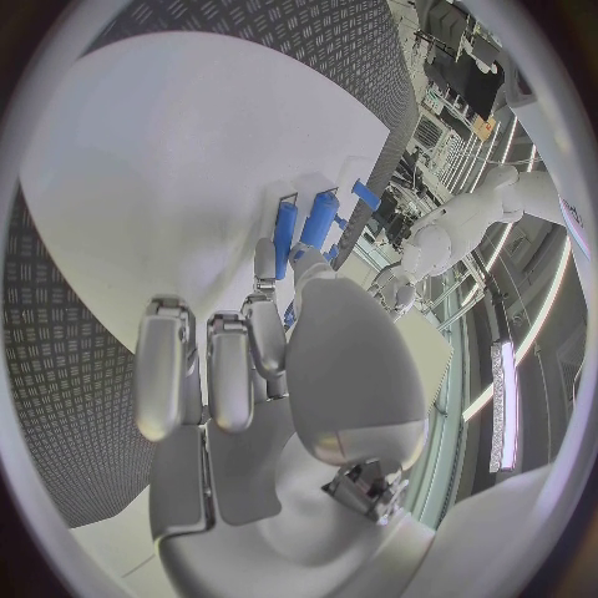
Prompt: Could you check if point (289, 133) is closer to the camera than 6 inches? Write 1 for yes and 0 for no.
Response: 1

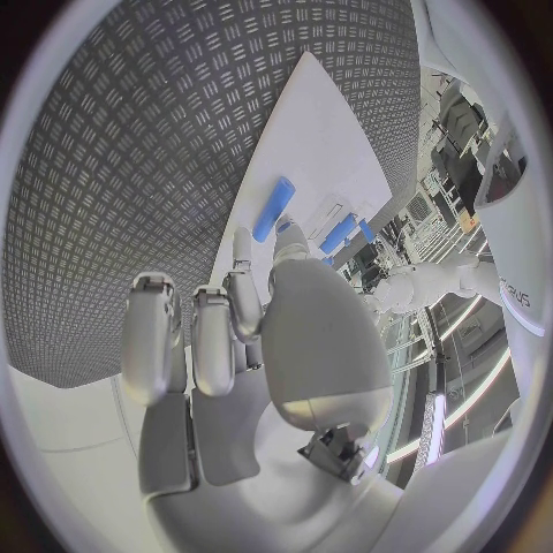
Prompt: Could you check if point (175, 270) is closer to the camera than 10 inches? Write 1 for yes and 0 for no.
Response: 1

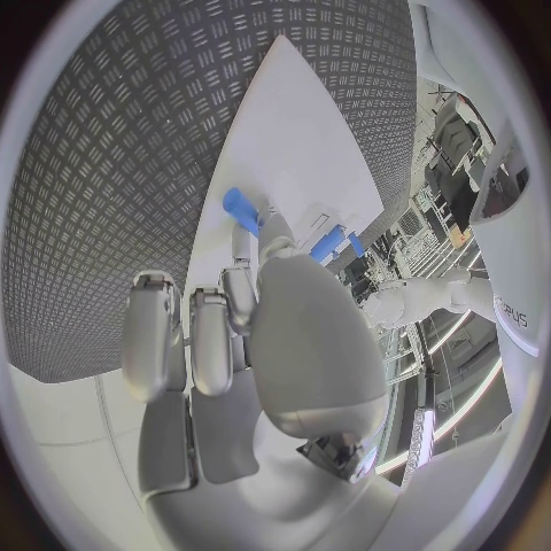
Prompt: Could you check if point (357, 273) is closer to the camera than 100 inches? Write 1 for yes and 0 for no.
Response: 1

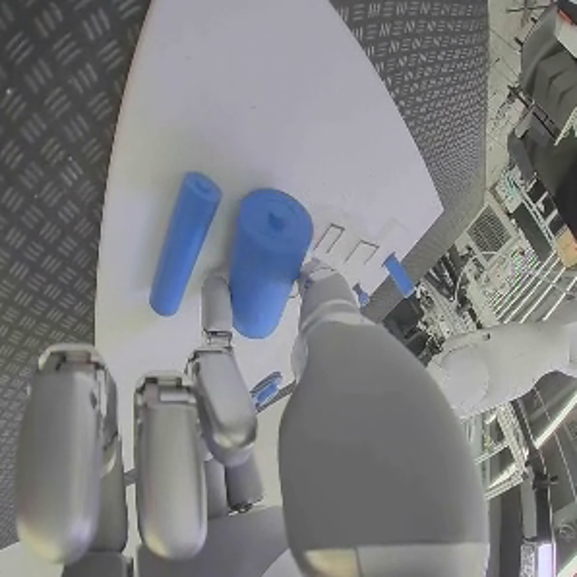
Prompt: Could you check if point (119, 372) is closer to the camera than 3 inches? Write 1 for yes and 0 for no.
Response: 0

